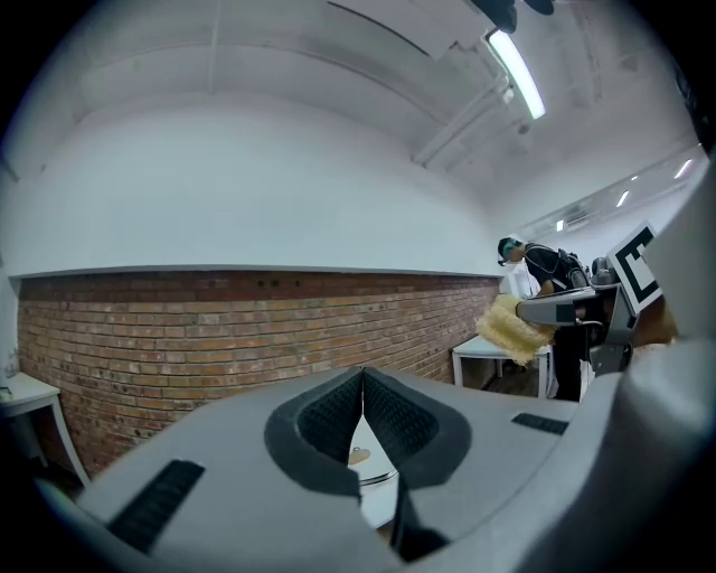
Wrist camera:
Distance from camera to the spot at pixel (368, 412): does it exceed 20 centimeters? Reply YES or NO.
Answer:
NO
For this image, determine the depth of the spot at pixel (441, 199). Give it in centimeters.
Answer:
169.8 centimeters
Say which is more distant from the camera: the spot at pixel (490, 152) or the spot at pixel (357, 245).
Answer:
the spot at pixel (490, 152)
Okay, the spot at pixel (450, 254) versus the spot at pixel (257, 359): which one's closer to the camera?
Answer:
the spot at pixel (257, 359)
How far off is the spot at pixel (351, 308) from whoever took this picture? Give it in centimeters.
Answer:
100.4 centimeters
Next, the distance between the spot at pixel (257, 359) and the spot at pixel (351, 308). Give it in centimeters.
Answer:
57.7 centimeters
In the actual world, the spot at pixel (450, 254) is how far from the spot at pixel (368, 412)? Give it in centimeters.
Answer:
166.8 centimeters
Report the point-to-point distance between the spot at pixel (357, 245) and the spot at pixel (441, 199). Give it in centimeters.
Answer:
140.0 centimeters
